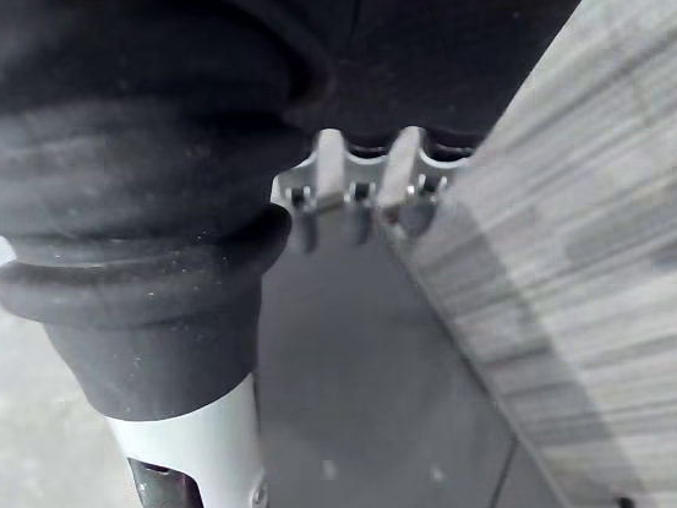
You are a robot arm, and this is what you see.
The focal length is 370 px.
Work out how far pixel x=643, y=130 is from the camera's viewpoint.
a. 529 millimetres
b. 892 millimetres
a
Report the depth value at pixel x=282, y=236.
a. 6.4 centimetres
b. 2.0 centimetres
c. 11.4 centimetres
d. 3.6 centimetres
a
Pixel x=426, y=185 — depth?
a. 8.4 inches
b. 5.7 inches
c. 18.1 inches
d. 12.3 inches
b
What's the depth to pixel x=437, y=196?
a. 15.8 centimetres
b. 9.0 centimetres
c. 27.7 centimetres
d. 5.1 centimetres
a
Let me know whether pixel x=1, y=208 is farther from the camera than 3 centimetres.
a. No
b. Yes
b
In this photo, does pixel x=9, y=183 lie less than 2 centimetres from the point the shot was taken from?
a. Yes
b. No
b
